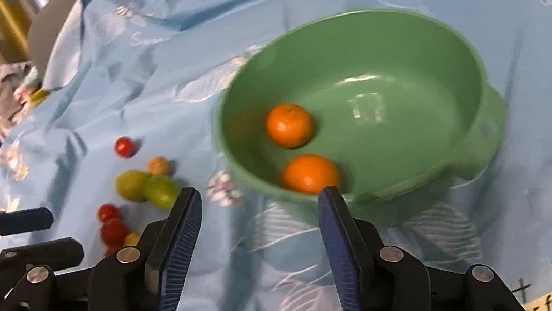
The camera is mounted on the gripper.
The orange at (x=291, y=127) is roughly 4.3 cm across.
Along the camera's viewing axis, the orange at (x=291, y=127) is 27.8 cm out.
A straight line from the green plastic bowl at (x=408, y=115) to the orange at (x=291, y=127) would be 10.8 cm long.
